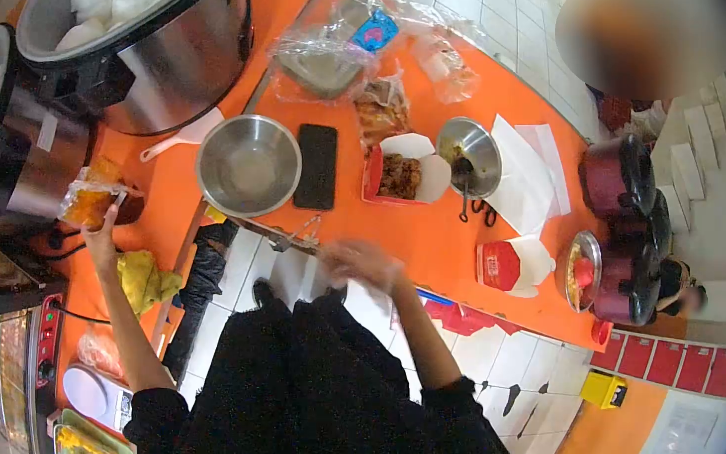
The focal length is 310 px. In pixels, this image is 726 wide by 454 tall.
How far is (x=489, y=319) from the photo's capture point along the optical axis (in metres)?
1.193

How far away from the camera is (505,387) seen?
5.517 ft

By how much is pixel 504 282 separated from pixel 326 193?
0.395m

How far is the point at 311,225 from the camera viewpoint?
0.556 metres

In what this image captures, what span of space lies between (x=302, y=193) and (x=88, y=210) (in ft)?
1.281

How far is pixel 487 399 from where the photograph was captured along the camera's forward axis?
164.9cm

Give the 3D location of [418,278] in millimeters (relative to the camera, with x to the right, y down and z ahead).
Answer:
(113, 104, 610)

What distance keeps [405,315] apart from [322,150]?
335 millimetres

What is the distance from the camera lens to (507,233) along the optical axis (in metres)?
0.701

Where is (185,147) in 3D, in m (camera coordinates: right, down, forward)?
(-0.321, -0.149, 0.479)

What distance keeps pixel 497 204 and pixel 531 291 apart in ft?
0.772

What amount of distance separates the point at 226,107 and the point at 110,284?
0.399m

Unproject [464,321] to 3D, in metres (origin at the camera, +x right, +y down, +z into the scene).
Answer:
(0.435, 0.388, 1.188)

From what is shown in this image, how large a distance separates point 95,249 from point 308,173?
1.322 feet

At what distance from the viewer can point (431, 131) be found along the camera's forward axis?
625 mm

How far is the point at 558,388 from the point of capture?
190.3cm

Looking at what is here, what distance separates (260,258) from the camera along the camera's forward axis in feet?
4.299

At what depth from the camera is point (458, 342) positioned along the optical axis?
1534mm
